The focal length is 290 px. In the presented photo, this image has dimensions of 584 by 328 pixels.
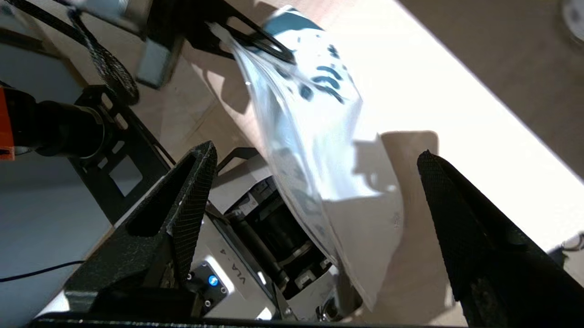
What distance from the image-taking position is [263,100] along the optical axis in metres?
0.190

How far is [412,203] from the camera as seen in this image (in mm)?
273

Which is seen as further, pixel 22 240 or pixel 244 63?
pixel 22 240

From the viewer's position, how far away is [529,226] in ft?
0.798

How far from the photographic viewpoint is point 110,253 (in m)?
0.067

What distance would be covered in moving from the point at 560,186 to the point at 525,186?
2.4cm

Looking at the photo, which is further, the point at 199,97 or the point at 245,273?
the point at 199,97

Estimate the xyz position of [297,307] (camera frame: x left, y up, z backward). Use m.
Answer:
(-0.025, -0.415, -0.847)

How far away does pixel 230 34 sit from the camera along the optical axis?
0.654 feet

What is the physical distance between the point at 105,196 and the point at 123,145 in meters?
0.099

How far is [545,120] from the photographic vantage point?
0.780 ft

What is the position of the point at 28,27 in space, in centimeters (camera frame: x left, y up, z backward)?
(132.3, 70.1, -150.9)

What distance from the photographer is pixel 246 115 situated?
0.330m

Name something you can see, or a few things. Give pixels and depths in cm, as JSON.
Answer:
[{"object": "printed bag", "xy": [315, 105], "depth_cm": 20.4}]

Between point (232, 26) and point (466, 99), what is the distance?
0.207 metres

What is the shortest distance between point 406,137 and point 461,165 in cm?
5.3

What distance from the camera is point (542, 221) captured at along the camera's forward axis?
240mm

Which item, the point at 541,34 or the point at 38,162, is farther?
the point at 38,162
